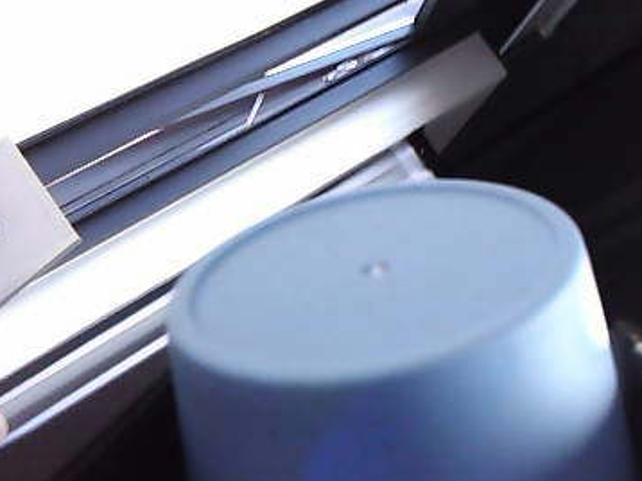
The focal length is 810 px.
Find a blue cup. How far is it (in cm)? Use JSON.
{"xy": [388, 368], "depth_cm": 9.0}
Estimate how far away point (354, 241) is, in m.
0.113
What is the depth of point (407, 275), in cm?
10.4
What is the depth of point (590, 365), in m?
0.101
